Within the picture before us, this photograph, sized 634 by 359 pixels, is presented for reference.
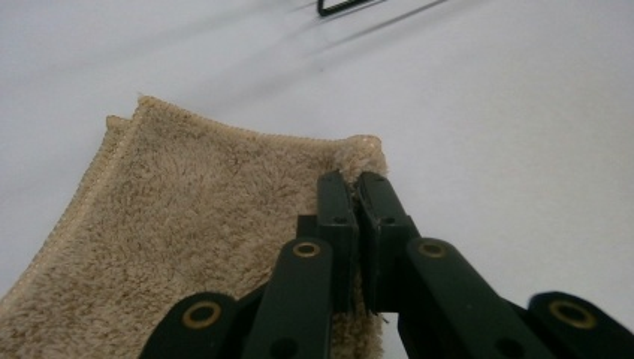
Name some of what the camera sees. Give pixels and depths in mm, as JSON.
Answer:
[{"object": "tan fluffy towel", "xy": [186, 225], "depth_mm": 126}]

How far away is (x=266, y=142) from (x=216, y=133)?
0.080 ft

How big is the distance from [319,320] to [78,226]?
0.106 metres

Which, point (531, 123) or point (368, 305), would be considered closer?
point (368, 305)

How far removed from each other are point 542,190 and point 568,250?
0.032 meters

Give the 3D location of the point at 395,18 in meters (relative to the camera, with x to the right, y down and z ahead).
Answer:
(0.053, -0.109, 0.219)

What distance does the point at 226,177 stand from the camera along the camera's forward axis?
0.463 feet

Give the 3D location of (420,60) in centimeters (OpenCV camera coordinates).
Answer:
(6.5, -7.5, 20.4)

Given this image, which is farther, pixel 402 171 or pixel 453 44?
pixel 453 44

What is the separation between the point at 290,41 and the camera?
199 millimetres

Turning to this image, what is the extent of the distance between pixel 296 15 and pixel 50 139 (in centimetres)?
15.4

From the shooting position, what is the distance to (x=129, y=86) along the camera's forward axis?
17.0cm

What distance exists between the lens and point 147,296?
106 millimetres

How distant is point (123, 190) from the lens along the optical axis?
12.6 cm

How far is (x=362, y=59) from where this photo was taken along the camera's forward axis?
198 mm

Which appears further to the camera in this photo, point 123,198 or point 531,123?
point 531,123

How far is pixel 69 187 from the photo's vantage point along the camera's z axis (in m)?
0.142

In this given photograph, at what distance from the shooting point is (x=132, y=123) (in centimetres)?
14.4
